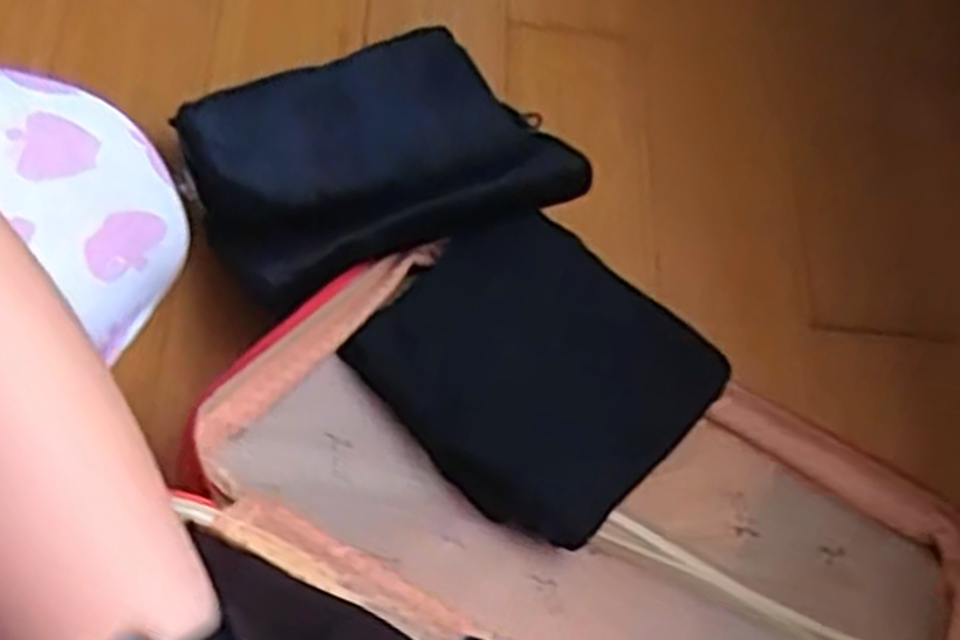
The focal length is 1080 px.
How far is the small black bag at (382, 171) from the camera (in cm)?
79.6
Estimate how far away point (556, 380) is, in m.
0.73
